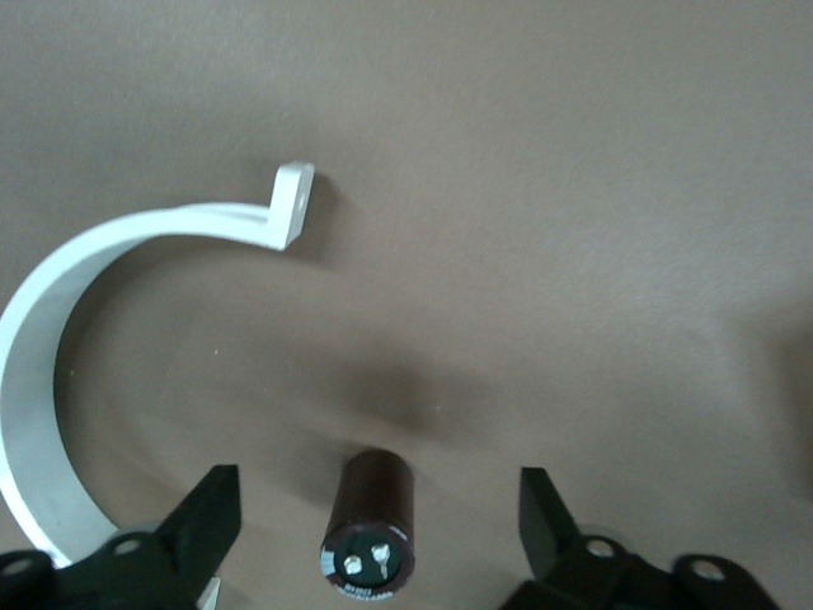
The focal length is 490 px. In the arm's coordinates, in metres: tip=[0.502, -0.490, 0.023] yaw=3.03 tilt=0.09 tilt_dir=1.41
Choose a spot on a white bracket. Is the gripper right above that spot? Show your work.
White bracket: at (38, 343)
Where the gripper would land: (379, 496)
Error right in the picture: about -0.120 m
Error up in the picture: about 0.051 m
Picture right, in the arm's axes = (cos(yaw), sin(yaw)) = (cos(3.03), sin(3.03)) = (-0.994, 0.111)
Picture up, in the arm's axes = (-sin(yaw), cos(yaw)) = (-0.111, -0.994)
Move = error right * picture right + error up * picture up = -0.120 * (-0.994, 0.111) + 0.051 * (-0.111, -0.994) = (0.114, -0.064) m
Goal = tip + move = (0.502, -0.490) + (0.114, -0.064) = (0.616, -0.554) m
Distance to move = sqrt(0.114^2 + (-0.064)^2) = 0.131 m
Lined up (within 0.02 m)? 0.131 >= 0.02, so no
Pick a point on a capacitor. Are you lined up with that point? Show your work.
Capacitor: at (371, 538)
Where the gripper would land: (379, 496)
Error right in the picture: about -0.002 m
Error up in the picture: about -0.003 m
Picture right, in the arm's axes = (cos(yaw), sin(yaw)) = (cos(3.03), sin(3.03)) = (-0.994, 0.111)
Picture up, in the arm's axes = (-sin(yaw), cos(yaw)) = (-0.111, -0.994)
Move = error right * picture right + error up * picture up = -0.002 * (-0.994, 0.111) + (-0.003) * (-0.111, -0.994) = (0.002, 0.003) m
Goal = tip + move = (0.502, -0.490) + (0.002, 0.003) = (0.504, -0.487) m
Distance to move = sqrt(0.002^2 + 0.003^2) = 0.004 m
Lined up (within 0.02 m)? 0.004 < 0.02, so yes
